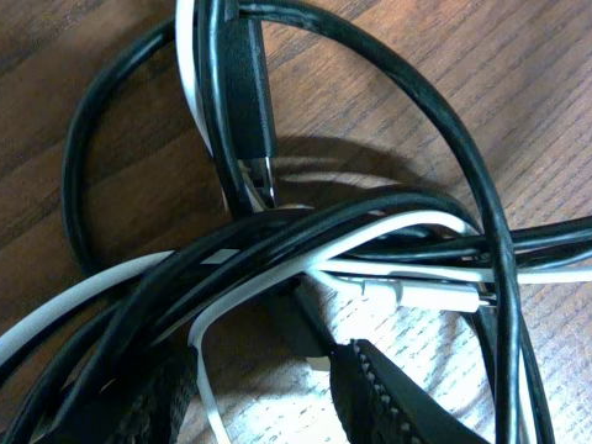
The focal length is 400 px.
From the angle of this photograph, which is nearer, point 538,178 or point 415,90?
point 415,90

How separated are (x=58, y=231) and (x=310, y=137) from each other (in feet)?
0.207

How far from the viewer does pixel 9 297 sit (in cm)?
8.8

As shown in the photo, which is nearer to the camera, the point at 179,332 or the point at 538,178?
the point at 179,332

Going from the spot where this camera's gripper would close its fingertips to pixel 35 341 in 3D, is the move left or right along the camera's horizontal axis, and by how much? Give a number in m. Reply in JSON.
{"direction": "left", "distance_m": 0.051}

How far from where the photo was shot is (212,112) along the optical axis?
8.1cm

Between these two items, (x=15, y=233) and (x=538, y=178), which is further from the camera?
(x=538, y=178)

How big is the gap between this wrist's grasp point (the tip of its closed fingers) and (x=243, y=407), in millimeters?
18

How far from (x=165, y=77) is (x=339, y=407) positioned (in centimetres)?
8.1

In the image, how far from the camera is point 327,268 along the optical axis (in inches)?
3.54

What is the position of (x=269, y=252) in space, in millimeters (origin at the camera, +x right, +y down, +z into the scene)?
(-6, 6, 82)

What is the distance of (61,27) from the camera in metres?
0.082

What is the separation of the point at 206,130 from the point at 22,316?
2.44 inches

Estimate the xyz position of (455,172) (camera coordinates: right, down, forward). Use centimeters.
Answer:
(4.1, -1.3, 10.7)

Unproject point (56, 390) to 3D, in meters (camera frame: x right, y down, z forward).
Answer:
(-0.050, 0.035, 0.078)

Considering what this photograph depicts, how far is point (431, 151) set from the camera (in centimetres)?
10.5

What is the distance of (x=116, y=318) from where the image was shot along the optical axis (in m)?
0.074

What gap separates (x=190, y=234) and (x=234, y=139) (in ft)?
0.084

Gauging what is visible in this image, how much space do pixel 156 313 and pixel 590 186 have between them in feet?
0.390

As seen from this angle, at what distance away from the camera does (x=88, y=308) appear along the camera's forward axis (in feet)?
0.294

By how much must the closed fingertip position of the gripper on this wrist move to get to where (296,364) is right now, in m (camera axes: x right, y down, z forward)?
(0.009, 0.004, 0.011)

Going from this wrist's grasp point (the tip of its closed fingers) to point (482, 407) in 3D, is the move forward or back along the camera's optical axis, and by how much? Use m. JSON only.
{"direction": "forward", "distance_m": 0.025}

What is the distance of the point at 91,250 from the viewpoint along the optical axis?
90mm

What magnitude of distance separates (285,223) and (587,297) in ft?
0.317

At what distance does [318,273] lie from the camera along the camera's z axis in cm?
9.2
